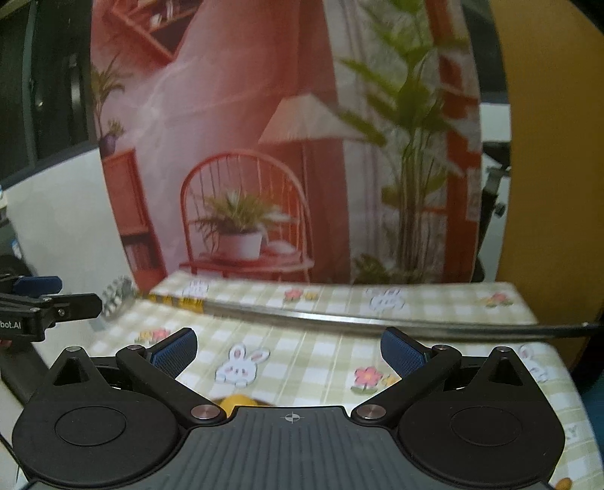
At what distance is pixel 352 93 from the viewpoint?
2.019ft

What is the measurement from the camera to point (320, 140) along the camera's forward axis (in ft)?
2.27

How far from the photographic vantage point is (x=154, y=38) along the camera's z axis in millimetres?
611

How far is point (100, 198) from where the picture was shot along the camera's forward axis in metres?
1.20

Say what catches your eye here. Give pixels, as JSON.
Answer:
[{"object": "yellow fruit", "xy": [236, 401]}]

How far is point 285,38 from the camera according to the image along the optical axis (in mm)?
572

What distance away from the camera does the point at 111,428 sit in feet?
0.14

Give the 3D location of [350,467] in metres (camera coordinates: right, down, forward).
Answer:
(0.011, 0.037, 0.041)

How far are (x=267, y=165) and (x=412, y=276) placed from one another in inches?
20.98

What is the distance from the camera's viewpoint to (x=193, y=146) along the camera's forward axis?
2.502ft

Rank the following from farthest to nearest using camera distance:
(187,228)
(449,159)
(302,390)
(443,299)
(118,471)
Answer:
(187,228), (449,159), (443,299), (302,390), (118,471)

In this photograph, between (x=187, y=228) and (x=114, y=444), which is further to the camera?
(x=187, y=228)

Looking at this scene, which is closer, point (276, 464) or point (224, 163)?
point (276, 464)

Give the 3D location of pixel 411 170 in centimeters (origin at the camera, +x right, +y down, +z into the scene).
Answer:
(31.9, -24.6, 67.2)

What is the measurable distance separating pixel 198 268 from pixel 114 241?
0.70m

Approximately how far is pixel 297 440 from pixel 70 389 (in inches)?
2.35

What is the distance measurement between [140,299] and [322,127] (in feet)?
2.18

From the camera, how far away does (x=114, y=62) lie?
0.66 m
